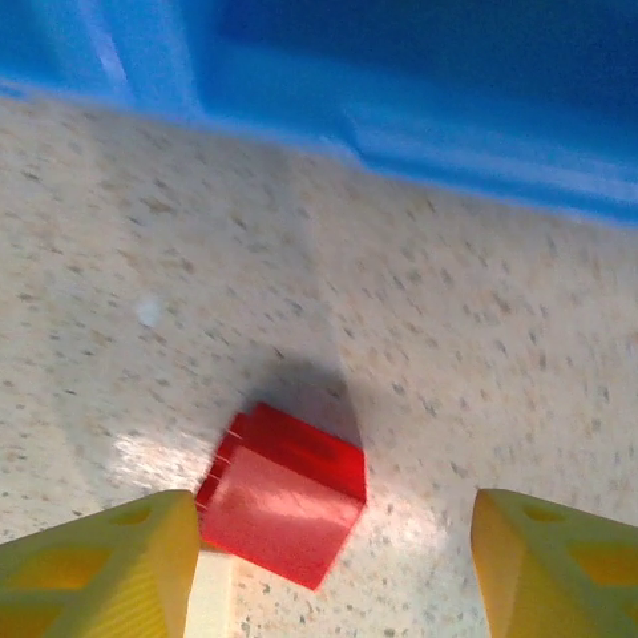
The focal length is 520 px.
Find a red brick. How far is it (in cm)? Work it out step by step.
Position in the image: (285, 493)
Edge pixels: (211, 463), (352, 526)
Apparent span = √((352 - 211)² + (526 - 463)²) = 154 px
Real span ≈ 4.2 cm
Distance = focal length · real span / apparent span = 520 · 4.2 / 154 = 14.2 cm
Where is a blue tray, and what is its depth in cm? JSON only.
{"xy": [457, 146], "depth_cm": 10.2}
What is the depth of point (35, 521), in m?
0.179
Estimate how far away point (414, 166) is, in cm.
10.6
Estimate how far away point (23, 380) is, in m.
0.169
